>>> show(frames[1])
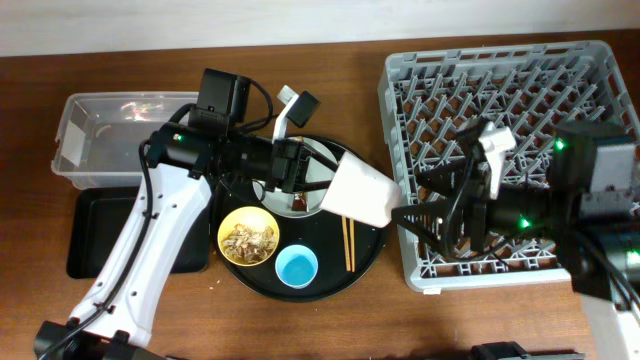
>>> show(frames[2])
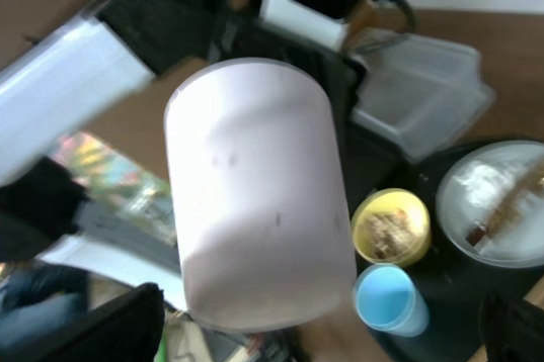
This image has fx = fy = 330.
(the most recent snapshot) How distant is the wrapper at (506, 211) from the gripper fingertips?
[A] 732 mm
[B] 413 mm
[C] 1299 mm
B
